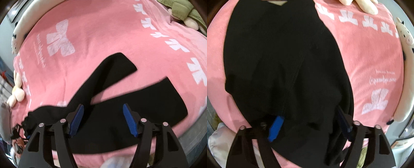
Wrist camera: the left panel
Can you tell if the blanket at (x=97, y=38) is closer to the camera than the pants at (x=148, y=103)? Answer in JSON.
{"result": false}
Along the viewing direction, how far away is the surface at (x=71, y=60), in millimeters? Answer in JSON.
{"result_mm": 476}
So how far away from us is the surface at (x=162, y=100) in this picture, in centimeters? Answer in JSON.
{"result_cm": 14.5}
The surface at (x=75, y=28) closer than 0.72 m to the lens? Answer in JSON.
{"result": true}
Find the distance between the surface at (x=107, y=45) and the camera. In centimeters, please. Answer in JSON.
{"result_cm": 39.6}
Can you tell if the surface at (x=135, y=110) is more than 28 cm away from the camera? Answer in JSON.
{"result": false}
